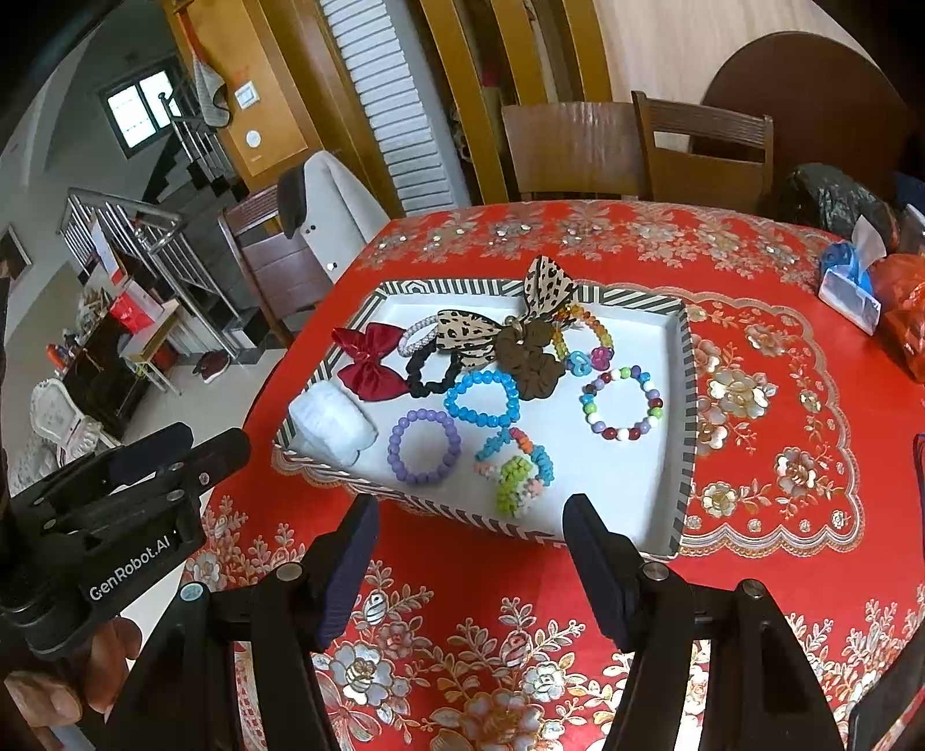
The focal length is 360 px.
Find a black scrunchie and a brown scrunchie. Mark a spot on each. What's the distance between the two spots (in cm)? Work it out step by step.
Black scrunchie: at (419, 389), depth ≈ 31.7 cm
Brown scrunchie: at (535, 368), depth ≈ 28.6 cm
Difference across the image ≈ 9.9 cm
Depth difference = 31.7 − 28.6 = 3.1 cm
Total distance = √(difference across the image² + depth difference²) = √(9.9² + 3.1²) = 10.4 cm
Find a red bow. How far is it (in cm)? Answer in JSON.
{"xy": [374, 382], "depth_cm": 31.7}
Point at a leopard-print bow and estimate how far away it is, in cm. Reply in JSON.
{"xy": [467, 332], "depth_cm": 30.5}
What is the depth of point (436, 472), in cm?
26.9
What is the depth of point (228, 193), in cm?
225.7
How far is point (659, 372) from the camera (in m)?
0.27
